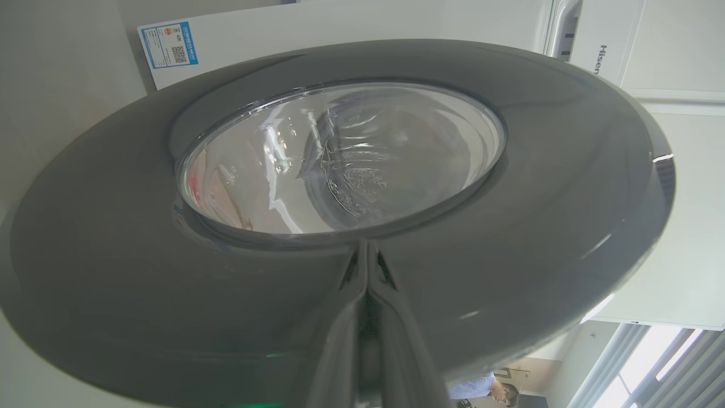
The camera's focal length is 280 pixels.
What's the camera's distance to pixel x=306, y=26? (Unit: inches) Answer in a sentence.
The z-distance from the camera to pixel x=306, y=26 is 16.2 inches.
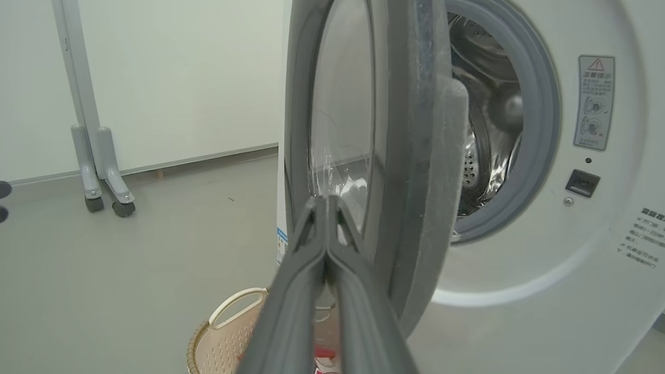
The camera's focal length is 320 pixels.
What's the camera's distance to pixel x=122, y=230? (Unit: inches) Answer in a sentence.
The z-distance from the camera to pixel x=122, y=230 is 38.8 inches.
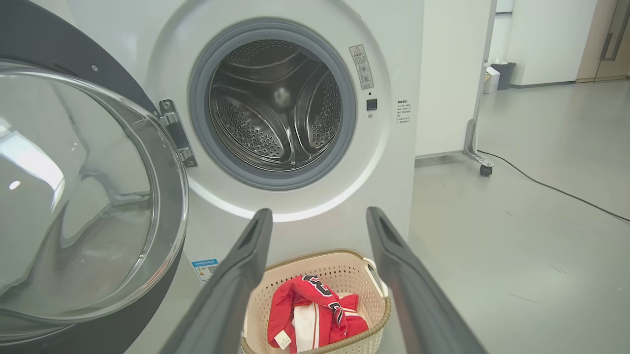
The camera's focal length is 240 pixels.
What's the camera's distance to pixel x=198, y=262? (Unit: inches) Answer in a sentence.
The z-distance from the camera to pixel x=198, y=262 is 25.1 inches.
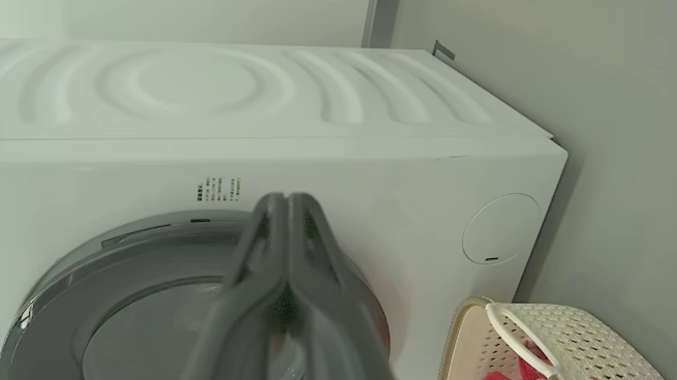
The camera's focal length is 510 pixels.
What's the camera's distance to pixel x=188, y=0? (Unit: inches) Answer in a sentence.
The z-distance from the camera to pixel x=188, y=0 is 39.9 inches.
